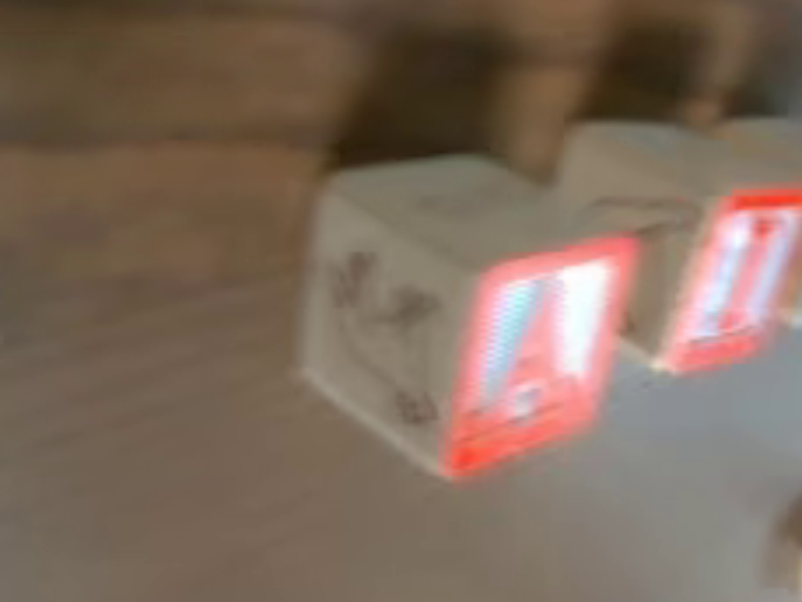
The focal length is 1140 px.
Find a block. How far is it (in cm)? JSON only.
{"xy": [464, 274], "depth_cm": 13.0}
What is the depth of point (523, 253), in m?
0.136
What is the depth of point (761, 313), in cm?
18.7
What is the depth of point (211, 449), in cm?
15.4
